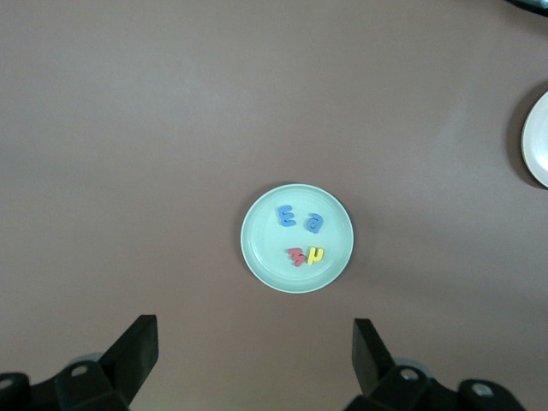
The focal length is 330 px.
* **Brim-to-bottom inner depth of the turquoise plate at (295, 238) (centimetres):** 2.2
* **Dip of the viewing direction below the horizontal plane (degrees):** 81
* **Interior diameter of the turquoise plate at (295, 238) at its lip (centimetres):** 19.0
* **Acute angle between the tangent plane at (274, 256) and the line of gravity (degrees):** 88
